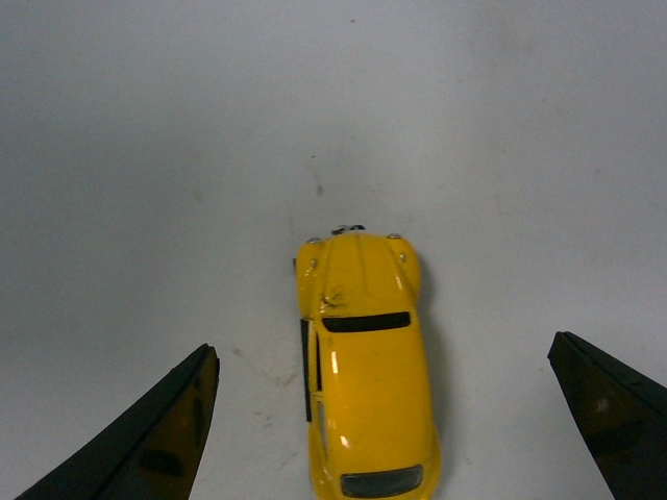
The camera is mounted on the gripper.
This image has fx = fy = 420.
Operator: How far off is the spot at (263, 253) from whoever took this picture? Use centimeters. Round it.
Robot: Roughly 18 cm.
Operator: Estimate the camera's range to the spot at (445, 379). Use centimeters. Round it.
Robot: It's about 17 cm away.
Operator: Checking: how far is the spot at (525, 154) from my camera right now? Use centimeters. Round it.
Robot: Its depth is about 20 cm.
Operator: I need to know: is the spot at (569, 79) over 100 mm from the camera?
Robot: yes
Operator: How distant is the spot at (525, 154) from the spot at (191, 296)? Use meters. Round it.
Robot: Around 0.17 m.
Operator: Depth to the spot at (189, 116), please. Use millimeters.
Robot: I'd estimate 190 mm.
